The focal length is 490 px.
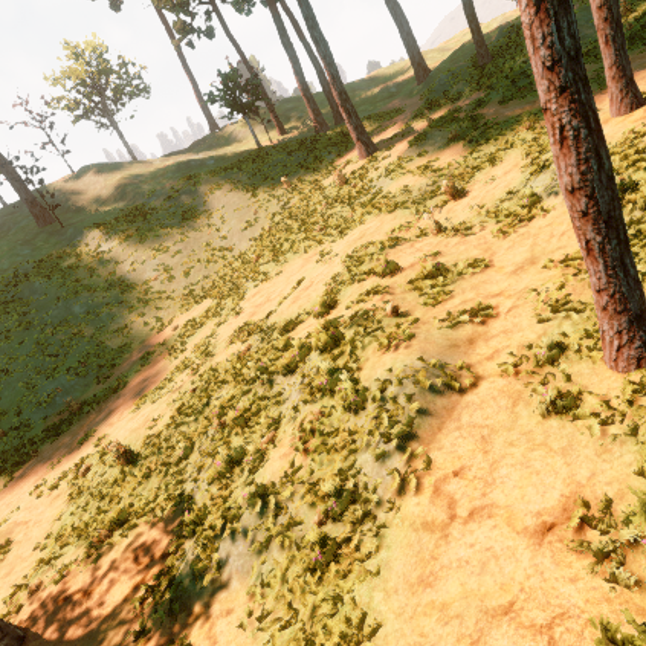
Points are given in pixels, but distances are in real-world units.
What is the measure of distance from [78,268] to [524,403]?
30.4 m

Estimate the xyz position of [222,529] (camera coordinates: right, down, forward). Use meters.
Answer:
(-1.81, 3.79, 9.00)

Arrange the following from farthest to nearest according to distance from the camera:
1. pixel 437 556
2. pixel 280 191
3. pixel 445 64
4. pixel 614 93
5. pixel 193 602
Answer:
pixel 445 64 > pixel 280 191 > pixel 614 93 > pixel 193 602 > pixel 437 556

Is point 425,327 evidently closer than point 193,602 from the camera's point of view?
No

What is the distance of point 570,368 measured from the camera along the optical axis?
7.19m

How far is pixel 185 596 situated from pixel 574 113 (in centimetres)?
961

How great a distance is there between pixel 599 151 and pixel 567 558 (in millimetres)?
4603

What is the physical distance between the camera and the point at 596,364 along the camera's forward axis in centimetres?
692

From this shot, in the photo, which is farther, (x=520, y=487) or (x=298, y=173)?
(x=298, y=173)

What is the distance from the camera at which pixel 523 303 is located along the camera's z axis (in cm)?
942

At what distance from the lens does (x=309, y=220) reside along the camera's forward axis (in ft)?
78.1

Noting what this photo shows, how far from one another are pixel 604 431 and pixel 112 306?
2672 centimetres

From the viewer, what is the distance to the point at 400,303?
1149cm

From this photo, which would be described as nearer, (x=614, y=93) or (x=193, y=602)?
(x=193, y=602)

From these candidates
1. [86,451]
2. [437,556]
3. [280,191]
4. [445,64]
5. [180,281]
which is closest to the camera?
[437,556]

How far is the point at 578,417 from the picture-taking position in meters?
6.27

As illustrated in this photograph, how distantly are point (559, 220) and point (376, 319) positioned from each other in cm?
525

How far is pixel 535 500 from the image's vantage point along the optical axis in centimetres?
566

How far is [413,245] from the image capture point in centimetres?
1470

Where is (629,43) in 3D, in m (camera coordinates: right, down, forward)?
(12.91, -11.69, 19.87)

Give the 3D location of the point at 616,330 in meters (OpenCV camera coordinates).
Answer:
(4.07, 0.11, 6.36)

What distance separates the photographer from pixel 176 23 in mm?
39771

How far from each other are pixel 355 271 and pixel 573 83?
965 cm
